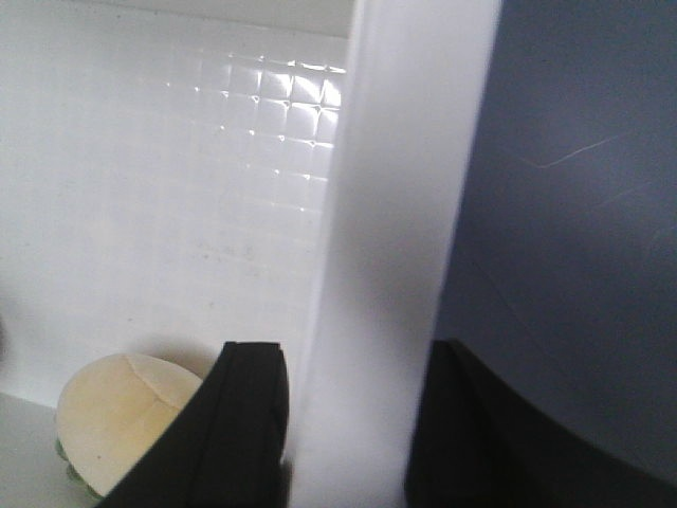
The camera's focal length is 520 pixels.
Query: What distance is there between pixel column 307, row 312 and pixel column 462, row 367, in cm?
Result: about 22.2 centimetres
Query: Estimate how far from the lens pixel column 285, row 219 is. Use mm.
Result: about 304 millimetres
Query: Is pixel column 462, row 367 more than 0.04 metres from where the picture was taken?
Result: yes
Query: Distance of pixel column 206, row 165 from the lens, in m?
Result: about 0.286 metres
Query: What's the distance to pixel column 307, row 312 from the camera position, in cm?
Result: about 31.5 centimetres
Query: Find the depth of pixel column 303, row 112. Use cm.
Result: about 28.9 centimetres
